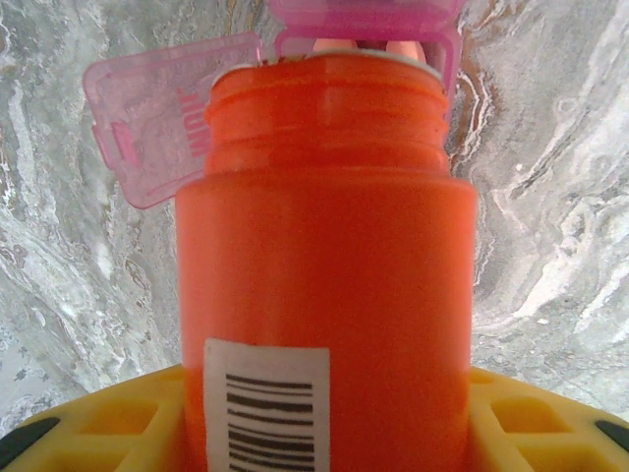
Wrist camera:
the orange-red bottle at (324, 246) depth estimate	5.4 cm
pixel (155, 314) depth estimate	23.7 cm
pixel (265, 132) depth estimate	6.0 cm
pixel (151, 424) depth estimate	6.2 cm
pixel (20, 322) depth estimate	38.1 cm
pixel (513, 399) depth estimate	7.0 cm
